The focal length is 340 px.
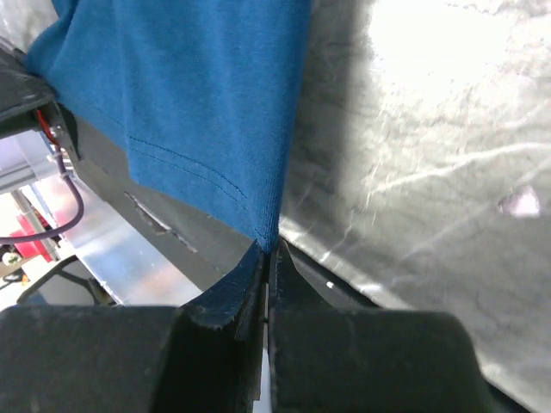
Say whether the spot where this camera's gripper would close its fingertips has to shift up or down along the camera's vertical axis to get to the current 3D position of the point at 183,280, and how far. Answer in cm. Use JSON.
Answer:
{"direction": "down", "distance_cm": 5.2}

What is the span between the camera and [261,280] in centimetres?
10.1

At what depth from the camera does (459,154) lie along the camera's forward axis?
9.4cm

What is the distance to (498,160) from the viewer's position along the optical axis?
0.087 m

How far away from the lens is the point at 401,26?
0.087 metres

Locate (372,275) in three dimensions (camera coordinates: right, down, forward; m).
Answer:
(0.038, 0.030, 0.143)

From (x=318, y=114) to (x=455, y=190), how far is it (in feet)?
0.170

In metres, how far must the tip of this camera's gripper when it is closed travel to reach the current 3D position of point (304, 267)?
0.032

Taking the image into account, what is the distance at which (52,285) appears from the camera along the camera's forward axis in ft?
6.653

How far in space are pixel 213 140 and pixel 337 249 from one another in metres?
0.075

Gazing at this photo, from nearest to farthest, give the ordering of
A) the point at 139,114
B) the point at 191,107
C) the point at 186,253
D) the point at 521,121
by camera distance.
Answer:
the point at 521,121 → the point at 191,107 → the point at 139,114 → the point at 186,253

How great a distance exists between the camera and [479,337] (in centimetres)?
12.0

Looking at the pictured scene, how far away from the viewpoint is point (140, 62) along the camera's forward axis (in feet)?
0.530

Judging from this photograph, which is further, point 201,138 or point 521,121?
point 201,138

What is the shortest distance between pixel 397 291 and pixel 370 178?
51mm

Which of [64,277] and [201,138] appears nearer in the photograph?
[201,138]

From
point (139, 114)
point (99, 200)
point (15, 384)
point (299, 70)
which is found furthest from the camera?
point (99, 200)

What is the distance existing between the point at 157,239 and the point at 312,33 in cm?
24.2

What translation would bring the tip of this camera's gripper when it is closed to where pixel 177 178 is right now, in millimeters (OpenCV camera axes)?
(-52, -33, 35)

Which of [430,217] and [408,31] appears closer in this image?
[408,31]

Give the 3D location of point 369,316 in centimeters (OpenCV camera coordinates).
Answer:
(0.9, 1.1, 3.3)

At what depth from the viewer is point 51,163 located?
1.648 ft

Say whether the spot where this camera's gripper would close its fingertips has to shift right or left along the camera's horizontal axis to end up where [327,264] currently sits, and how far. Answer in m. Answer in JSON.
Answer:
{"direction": "right", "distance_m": 0.027}

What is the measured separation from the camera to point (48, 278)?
80.60 inches

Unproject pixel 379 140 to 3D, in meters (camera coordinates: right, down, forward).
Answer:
(0.031, -0.021, 0.109)

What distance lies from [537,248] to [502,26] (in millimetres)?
58

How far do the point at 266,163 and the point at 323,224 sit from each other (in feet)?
0.134
